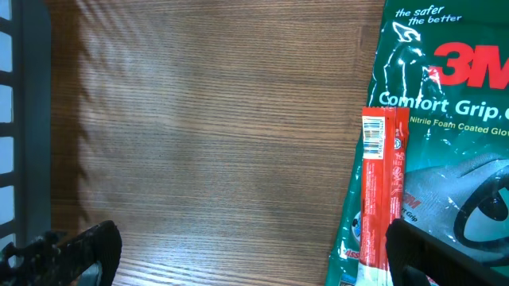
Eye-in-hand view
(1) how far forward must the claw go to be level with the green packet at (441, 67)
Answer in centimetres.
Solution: 11.6 cm in the pointing direction.
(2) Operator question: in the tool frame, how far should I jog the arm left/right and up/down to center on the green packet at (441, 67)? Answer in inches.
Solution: Shift 5.2 in right and 1.6 in up.
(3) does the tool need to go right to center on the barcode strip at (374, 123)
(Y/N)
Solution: Y.
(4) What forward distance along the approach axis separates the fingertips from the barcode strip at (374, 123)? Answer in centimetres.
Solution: 11.0 cm.
